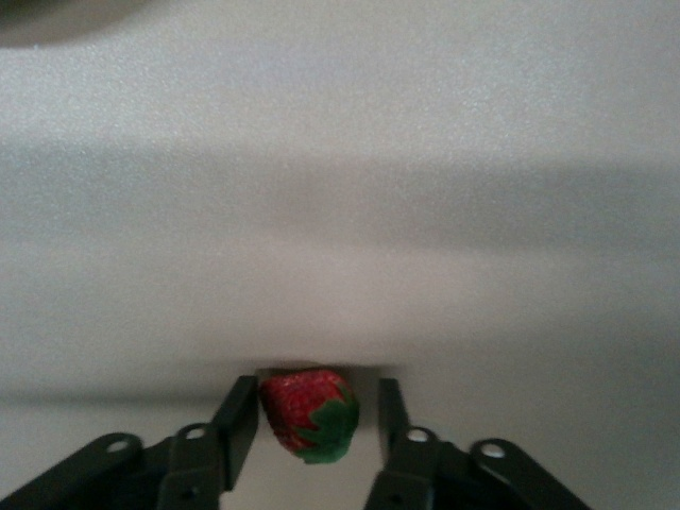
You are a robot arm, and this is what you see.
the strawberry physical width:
1.3 inches.
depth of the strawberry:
5.3 inches.
